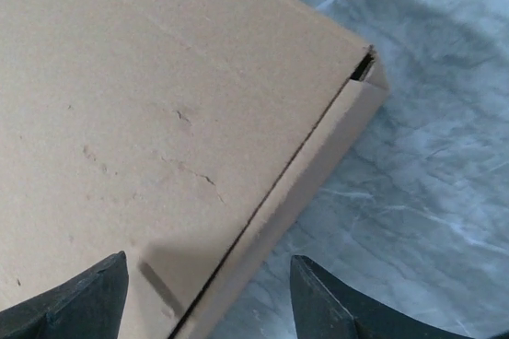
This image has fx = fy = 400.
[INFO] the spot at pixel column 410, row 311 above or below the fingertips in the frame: Below.
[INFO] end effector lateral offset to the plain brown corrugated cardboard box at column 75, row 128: Left: 57mm.
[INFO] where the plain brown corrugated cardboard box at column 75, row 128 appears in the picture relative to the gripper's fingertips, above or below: Above.
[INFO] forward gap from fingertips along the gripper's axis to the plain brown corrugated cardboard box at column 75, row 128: 52mm.
